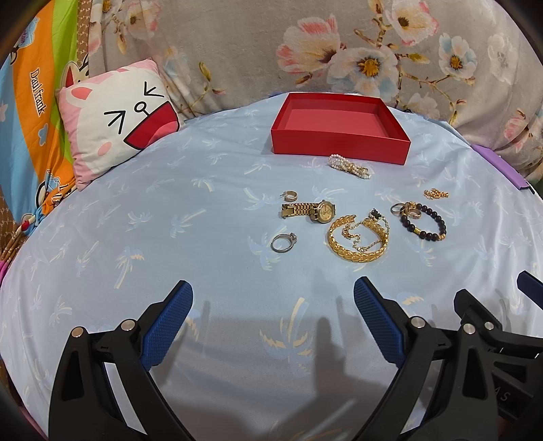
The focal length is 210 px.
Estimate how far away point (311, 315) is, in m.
0.138
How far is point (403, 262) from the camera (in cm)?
16.3
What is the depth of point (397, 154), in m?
0.294
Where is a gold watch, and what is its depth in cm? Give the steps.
Pixel: (321, 212)
Endpoints: (281, 211), (335, 211)
Apparent size = 335 - 281 = 54 px
True size ≈ 5.6 cm
Distance = focal length * true size / apparent size = 210 * 5.6 / 54 = 21.8 cm
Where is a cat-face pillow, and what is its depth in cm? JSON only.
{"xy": [114, 114], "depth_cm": 36.5}
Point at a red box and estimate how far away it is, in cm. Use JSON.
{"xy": [314, 124], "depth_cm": 42.6}
